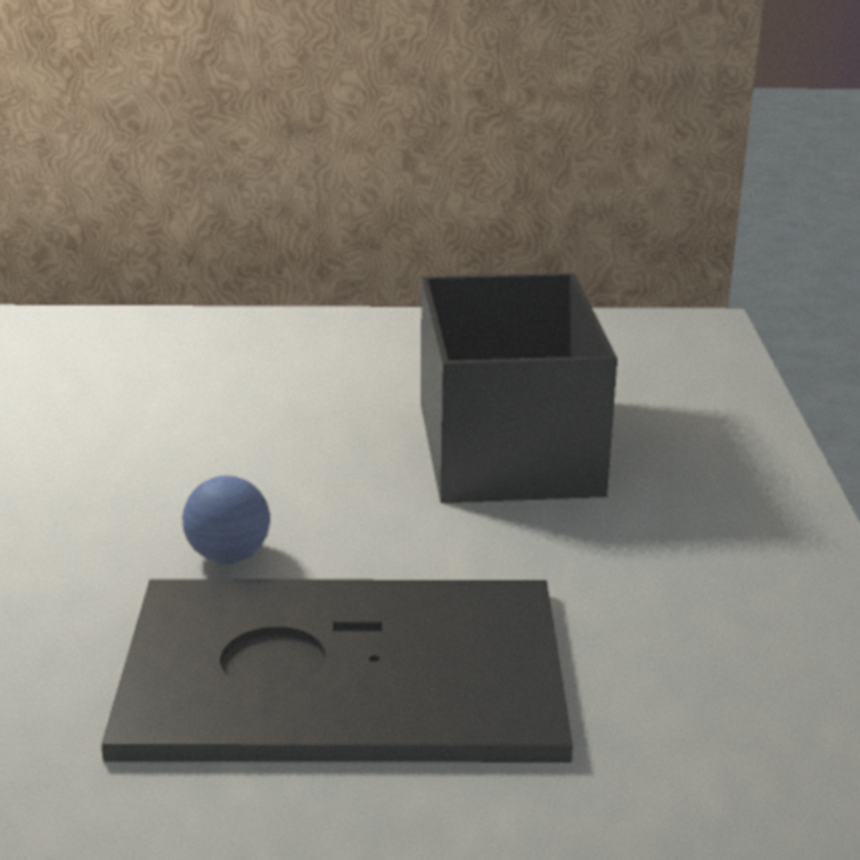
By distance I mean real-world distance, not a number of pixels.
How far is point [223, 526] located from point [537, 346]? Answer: 25.4 centimeters
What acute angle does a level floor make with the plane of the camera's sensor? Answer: 63°
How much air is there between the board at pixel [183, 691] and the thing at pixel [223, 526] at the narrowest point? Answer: 1.4 centimeters
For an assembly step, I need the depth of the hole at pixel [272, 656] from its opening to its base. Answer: 0.5 centimeters
